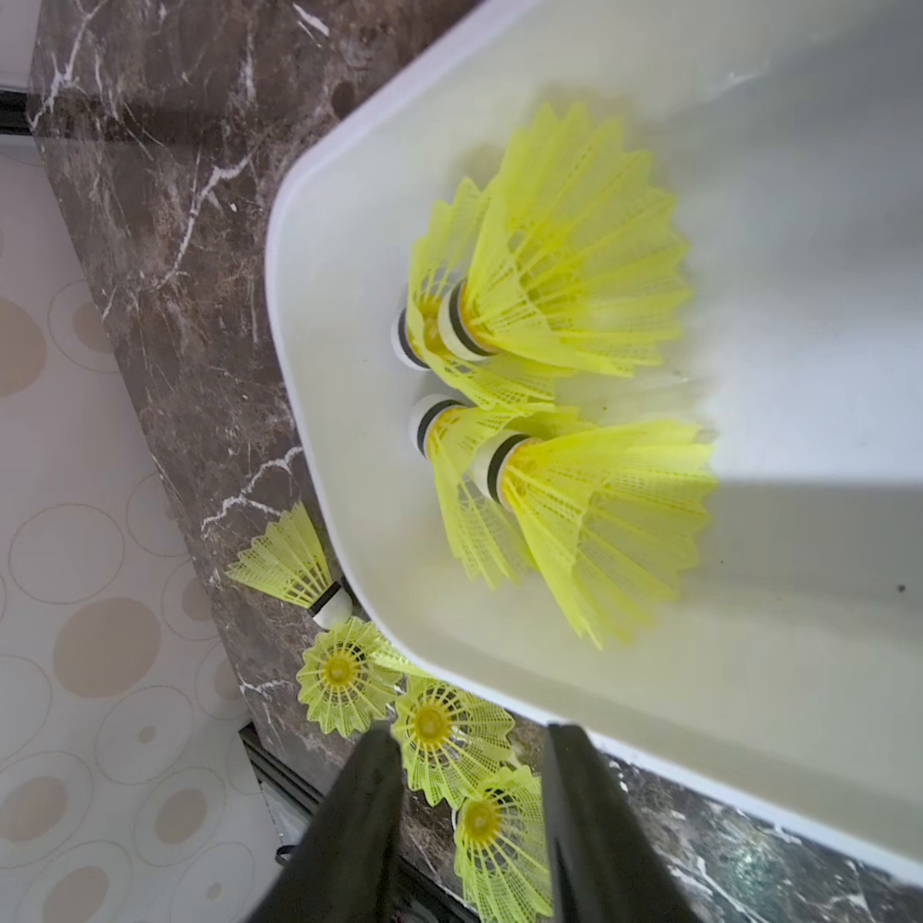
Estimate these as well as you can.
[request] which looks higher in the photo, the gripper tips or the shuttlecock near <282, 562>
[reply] the shuttlecock near <282, 562>
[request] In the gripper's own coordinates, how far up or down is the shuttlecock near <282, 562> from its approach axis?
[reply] 12 cm down
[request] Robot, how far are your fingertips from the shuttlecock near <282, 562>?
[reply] 27 cm
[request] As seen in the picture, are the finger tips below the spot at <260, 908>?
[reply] no
